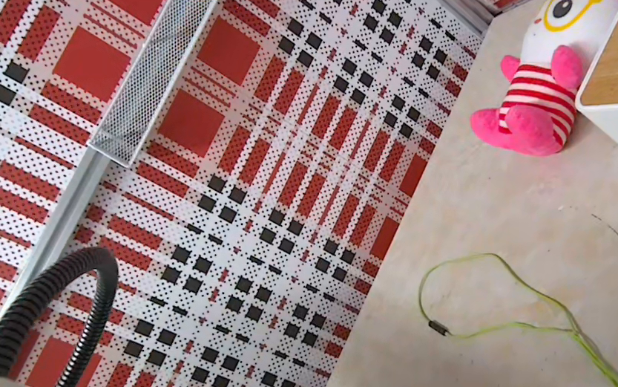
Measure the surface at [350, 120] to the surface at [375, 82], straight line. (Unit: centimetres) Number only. 8
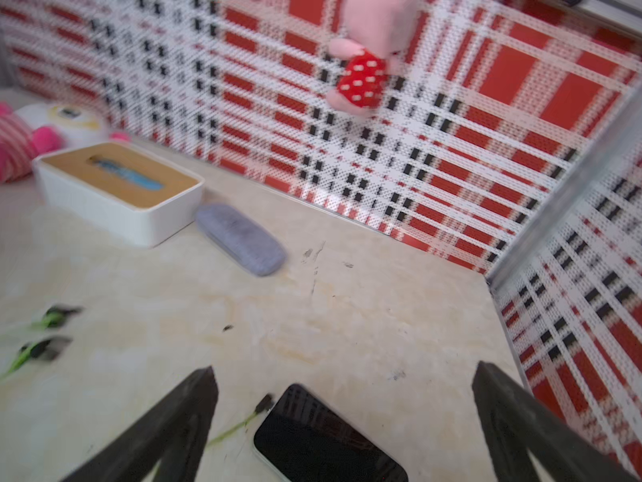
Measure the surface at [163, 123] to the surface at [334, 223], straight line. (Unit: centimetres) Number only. 47
